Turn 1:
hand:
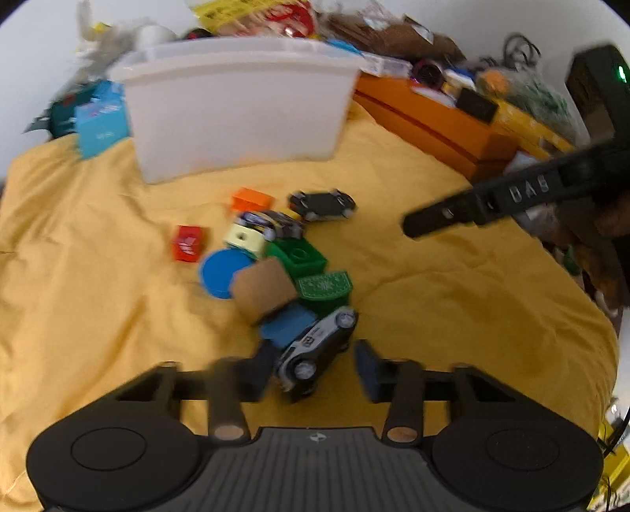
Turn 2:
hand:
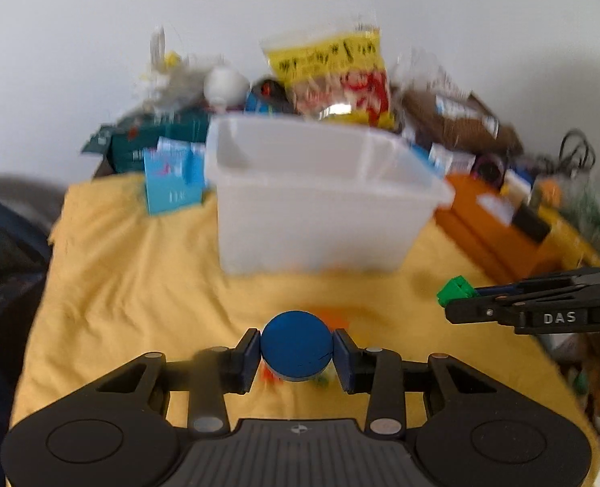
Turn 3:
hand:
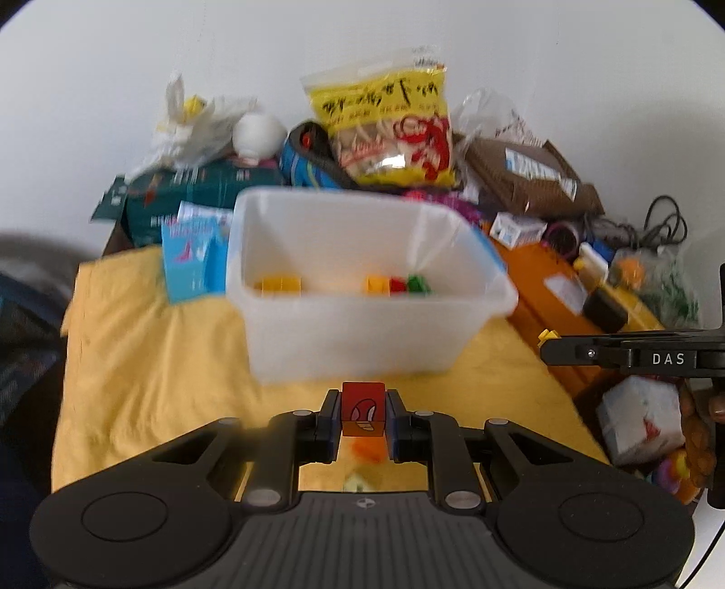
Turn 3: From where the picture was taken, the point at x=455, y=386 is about 38.5 centimeters away.
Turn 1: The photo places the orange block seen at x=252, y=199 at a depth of 24.2 centimeters.
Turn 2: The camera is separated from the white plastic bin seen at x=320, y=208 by 29.0 centimeters.
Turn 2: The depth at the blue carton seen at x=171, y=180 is 37.4 centimeters.
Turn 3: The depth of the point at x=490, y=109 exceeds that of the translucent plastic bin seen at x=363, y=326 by 27.0 centimeters.
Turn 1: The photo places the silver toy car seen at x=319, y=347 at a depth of 13.9 centimeters.
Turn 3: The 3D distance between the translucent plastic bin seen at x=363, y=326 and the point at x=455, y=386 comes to 16.0 centimeters.
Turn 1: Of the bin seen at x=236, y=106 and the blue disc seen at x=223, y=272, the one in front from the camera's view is the blue disc.
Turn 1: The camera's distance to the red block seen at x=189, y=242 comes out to 20.1 centimeters.
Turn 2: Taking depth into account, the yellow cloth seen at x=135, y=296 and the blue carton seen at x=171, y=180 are 17.2 centimeters apart.
